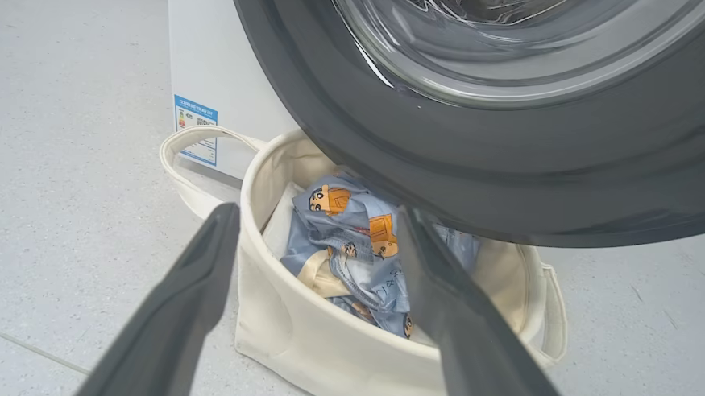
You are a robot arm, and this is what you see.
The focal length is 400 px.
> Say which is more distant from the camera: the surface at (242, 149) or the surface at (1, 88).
The surface at (1, 88) is the more distant one.
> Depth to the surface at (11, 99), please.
Depth: 0.683 m.
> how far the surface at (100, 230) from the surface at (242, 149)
That's roughly 0.234 m.
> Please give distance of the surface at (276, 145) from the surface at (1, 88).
Roughly 0.648 m.
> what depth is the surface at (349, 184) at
Looks like 0.440 m.
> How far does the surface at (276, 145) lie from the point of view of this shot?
The depth is 0.447 m.
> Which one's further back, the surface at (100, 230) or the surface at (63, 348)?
My answer is the surface at (100, 230).
